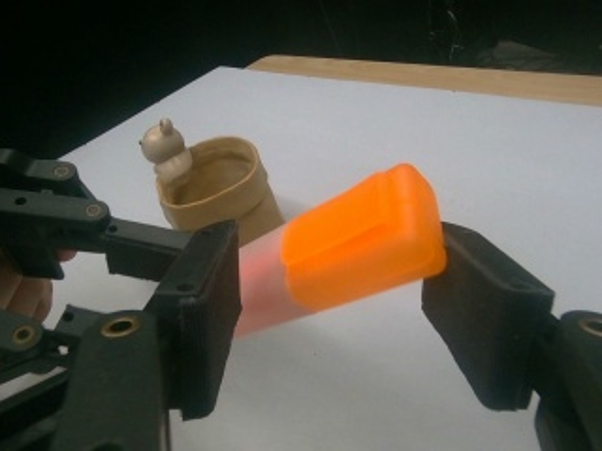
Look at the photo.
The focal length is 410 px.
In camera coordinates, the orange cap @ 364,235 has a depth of 0.08 meters.
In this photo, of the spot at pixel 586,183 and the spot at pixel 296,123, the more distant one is the spot at pixel 296,123.
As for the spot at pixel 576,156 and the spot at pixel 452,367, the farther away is the spot at pixel 576,156.
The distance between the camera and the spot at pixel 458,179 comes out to 0.31 meters.
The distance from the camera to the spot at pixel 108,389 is 0.05 meters.
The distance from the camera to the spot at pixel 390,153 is 0.36 meters.
